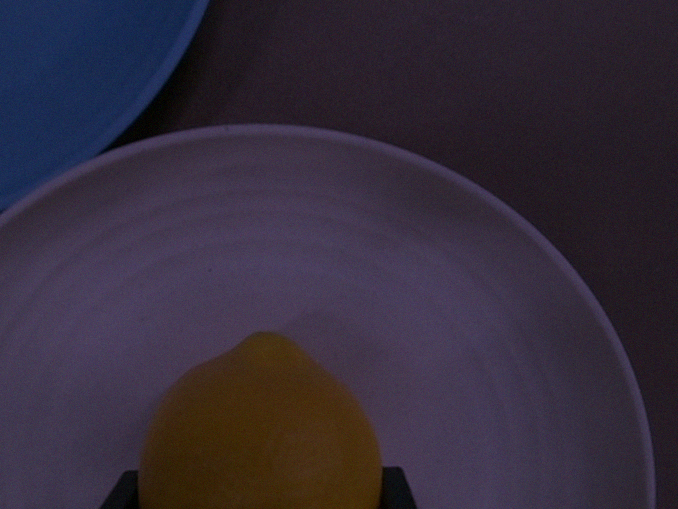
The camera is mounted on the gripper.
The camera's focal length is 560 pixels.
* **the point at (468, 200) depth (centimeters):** 14.6
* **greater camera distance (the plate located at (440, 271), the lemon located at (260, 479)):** plate
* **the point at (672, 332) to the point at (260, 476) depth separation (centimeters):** 6.9
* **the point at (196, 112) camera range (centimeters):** 16.7
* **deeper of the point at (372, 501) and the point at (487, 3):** point at (487, 3)
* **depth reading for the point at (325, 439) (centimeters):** 12.7
